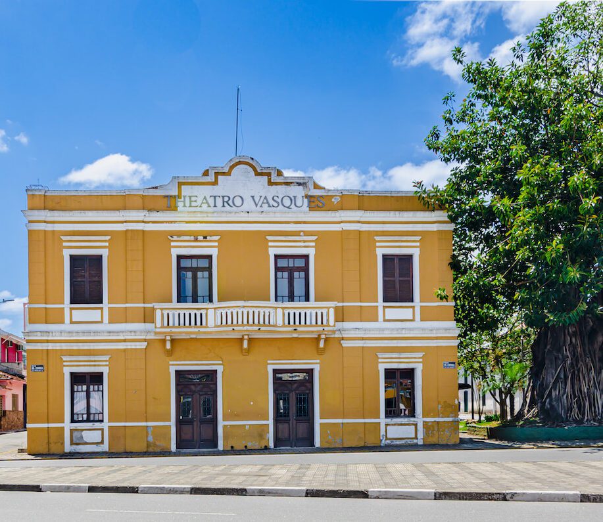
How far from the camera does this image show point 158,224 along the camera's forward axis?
2338cm

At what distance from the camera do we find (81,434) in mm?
22797

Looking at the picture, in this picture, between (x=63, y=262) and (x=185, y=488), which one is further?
(x=63, y=262)

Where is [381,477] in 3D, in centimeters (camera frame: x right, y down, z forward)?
(154, 417, 1445)

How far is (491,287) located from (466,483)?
34.7 ft

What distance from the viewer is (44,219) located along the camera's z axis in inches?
909

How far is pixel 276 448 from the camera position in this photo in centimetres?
2300

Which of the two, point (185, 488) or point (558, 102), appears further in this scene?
point (558, 102)

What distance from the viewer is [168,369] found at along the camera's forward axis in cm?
2311

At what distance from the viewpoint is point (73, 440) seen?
22.8 meters

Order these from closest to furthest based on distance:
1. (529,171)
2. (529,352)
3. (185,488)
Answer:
(185,488) < (529,171) < (529,352)

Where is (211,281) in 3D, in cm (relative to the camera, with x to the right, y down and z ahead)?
(-281, 64, 2350)

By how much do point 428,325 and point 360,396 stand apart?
10.2 ft

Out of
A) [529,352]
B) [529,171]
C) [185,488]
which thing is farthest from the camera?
[529,352]

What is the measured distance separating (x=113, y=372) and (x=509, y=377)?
54.0 feet

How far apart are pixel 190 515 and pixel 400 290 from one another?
45.6ft

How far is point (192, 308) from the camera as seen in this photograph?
22609mm

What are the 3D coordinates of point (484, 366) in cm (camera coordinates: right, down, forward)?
(819, 473, 3359)

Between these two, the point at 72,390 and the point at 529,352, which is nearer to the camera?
the point at 72,390

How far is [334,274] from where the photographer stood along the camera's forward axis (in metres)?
23.6

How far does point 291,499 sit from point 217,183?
1280 cm

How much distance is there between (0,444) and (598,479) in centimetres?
2237

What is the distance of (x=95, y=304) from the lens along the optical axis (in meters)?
23.2
